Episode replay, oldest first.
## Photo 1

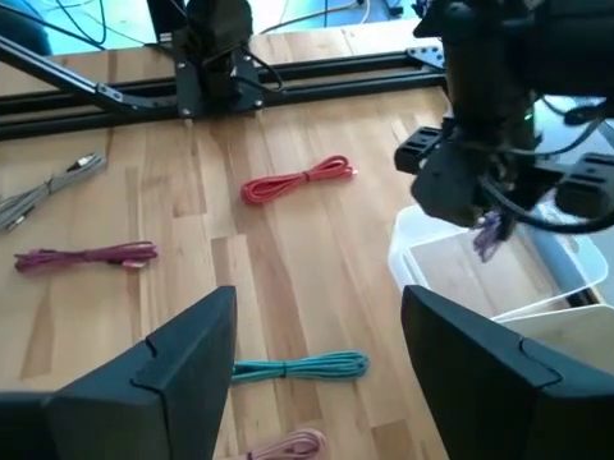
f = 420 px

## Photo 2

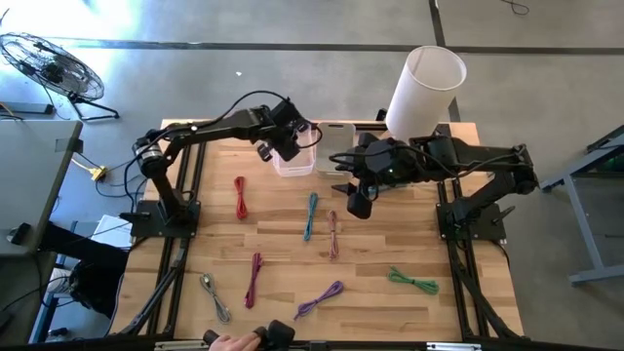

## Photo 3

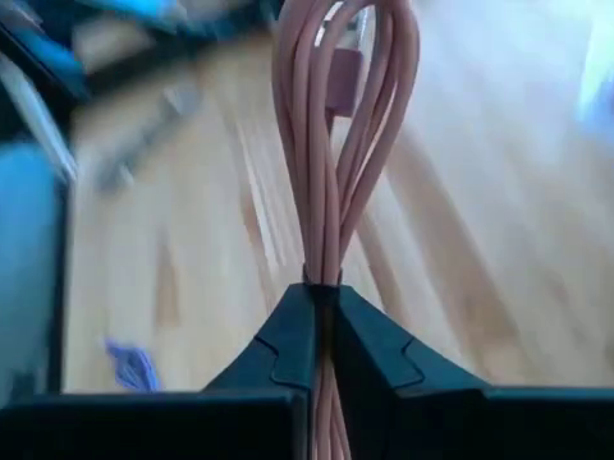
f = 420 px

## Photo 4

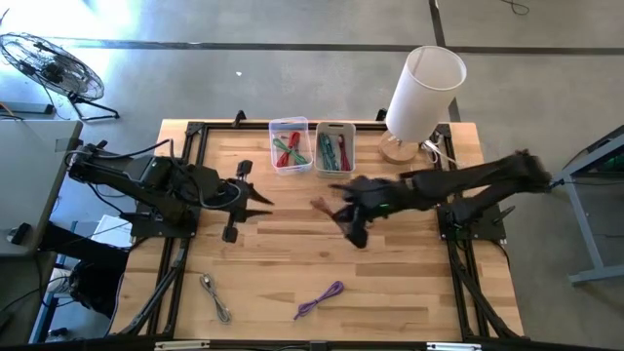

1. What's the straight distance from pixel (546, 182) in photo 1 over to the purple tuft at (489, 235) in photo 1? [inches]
Around 3.7 inches
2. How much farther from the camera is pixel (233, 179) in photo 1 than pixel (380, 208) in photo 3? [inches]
7.3 inches
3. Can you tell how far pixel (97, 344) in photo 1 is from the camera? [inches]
Around 17.4 inches
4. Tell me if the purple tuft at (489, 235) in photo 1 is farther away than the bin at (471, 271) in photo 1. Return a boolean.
False
